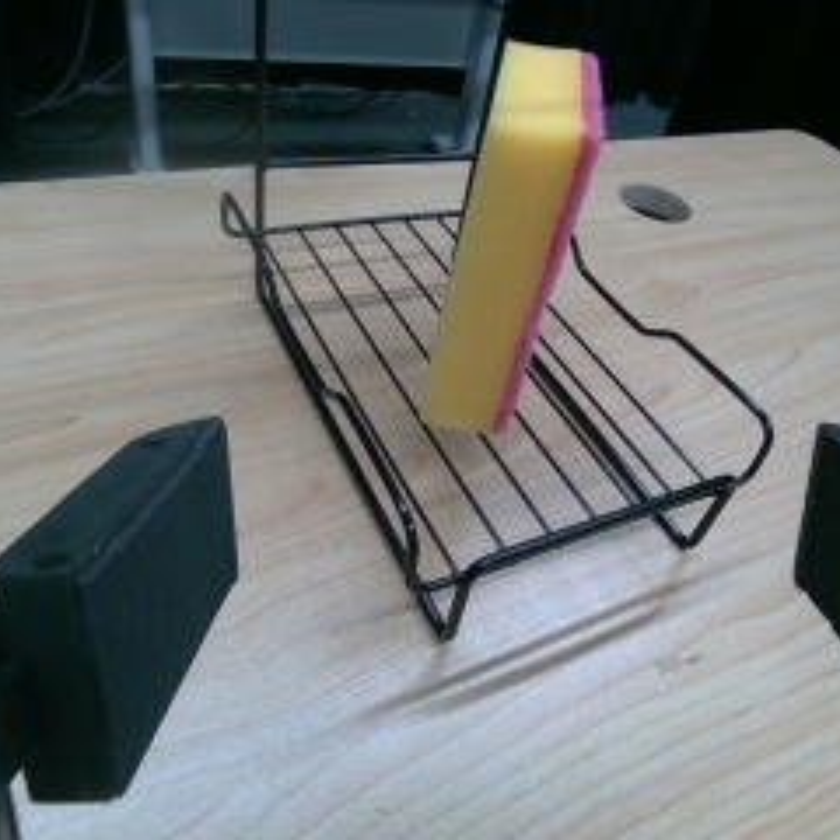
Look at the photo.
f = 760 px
A grasp on the sponge requires a jaw opening of about 28 mm.
Of the rack and the sponge, the one with the larger depth is the rack.
The real-world length of the sponge comes to approximately 122 mm.
